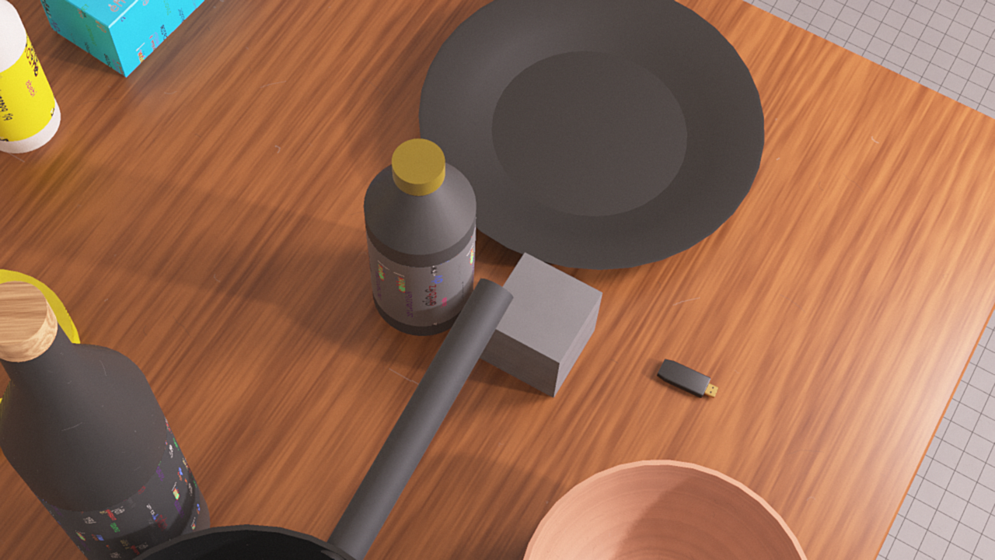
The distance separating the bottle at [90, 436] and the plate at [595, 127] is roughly 18.2 inches.
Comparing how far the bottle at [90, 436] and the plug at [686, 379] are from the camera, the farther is the plug.
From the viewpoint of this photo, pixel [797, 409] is 35.8 inches away.
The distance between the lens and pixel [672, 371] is 35.9 inches.
